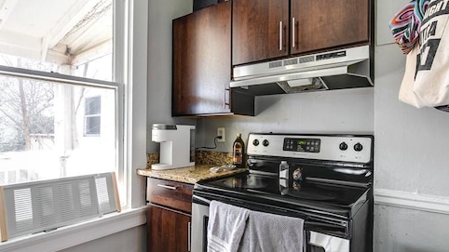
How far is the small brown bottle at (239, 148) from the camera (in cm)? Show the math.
Edge pixels: (238, 133), (239, 167)
Real size ≈ 26.4 cm
Size in the image = √((239 − 238)² + (167 − 133)²) = 34 px
Focal length ≈ 260 px
Depth = focal length × real size / size in the image = 260 × 26.4 / 34 = 201.9 cm
